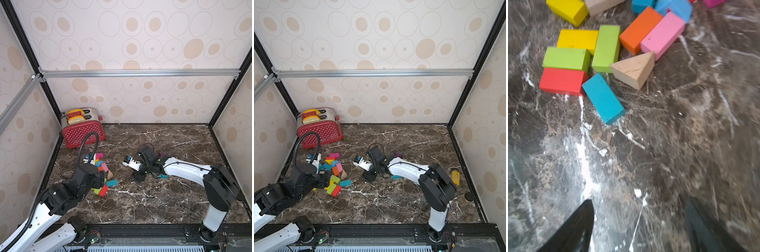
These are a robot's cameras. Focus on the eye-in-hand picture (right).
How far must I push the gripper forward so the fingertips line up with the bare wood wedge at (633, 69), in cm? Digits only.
11.4

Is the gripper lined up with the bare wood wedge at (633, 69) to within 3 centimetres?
No

